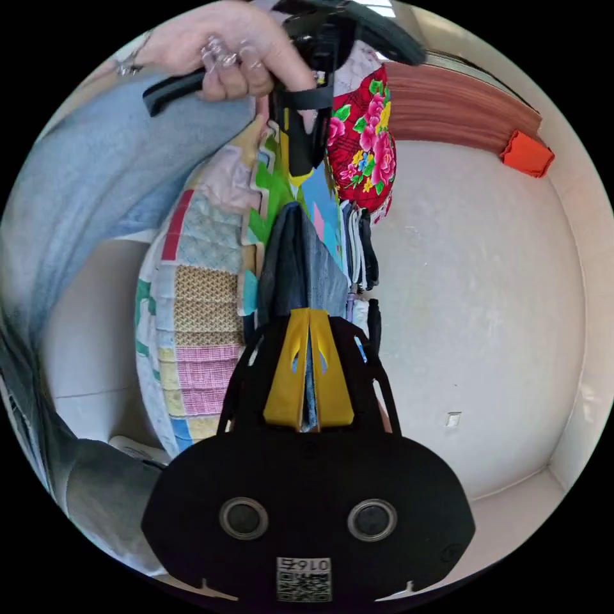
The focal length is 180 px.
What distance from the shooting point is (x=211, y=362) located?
18.6cm

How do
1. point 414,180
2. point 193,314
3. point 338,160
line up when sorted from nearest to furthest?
point 193,314 < point 338,160 < point 414,180

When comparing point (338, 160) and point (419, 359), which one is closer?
point (338, 160)

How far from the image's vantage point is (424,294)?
120.5 cm

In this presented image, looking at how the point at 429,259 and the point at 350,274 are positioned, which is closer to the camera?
the point at 350,274

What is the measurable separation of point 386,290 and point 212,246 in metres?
1.353

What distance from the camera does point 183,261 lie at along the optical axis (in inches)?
6.03

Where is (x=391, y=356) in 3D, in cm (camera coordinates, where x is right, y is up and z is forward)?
(68.8, -35.5, 132.4)

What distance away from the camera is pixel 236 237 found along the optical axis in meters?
0.201

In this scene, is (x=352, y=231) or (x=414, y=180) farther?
(x=414, y=180)

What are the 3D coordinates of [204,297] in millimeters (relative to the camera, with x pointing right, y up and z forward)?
(-111, 16, 175)

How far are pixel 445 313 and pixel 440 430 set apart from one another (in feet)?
3.544

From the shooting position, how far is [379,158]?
0.714 meters

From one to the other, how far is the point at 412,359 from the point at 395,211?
121.7cm

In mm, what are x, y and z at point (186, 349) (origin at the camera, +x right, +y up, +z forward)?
(-131, -40, 165)

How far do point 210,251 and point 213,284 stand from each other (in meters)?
0.038

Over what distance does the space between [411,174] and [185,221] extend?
1809 millimetres

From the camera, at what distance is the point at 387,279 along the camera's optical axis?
4.259 feet

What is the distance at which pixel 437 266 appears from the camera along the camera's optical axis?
114.7cm

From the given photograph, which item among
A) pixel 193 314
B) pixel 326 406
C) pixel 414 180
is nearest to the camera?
pixel 326 406

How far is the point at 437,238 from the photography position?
1127mm

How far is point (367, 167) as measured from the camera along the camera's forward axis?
2.274 feet

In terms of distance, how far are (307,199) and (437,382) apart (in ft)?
5.205
